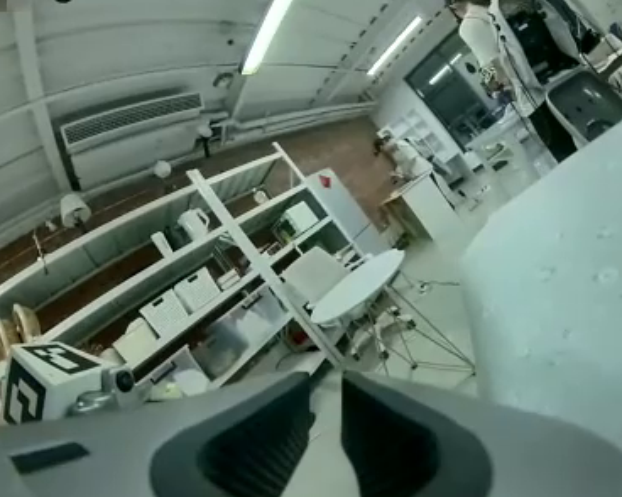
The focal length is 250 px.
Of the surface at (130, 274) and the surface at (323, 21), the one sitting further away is the surface at (323, 21).
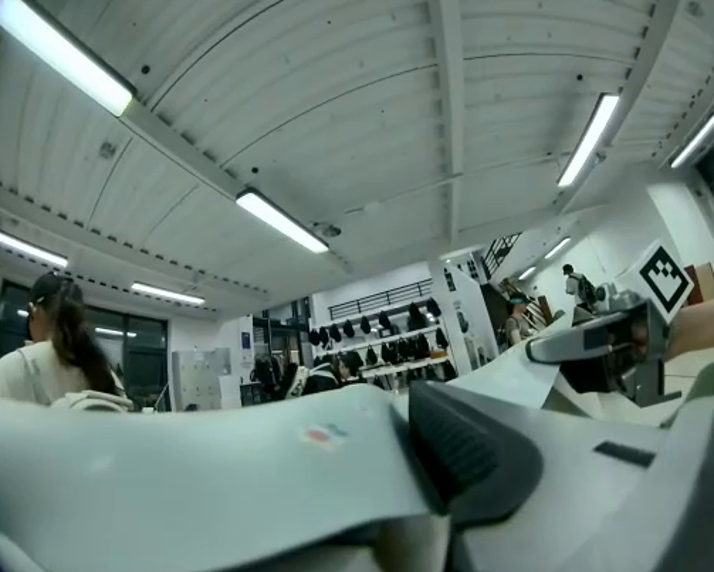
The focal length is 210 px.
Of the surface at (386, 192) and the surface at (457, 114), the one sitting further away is the surface at (386, 192).
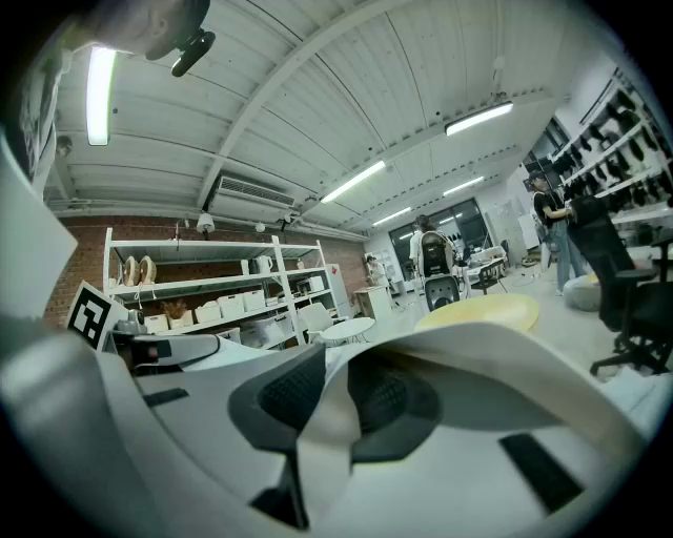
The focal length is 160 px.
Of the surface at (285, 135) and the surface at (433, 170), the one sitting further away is the surface at (433, 170).
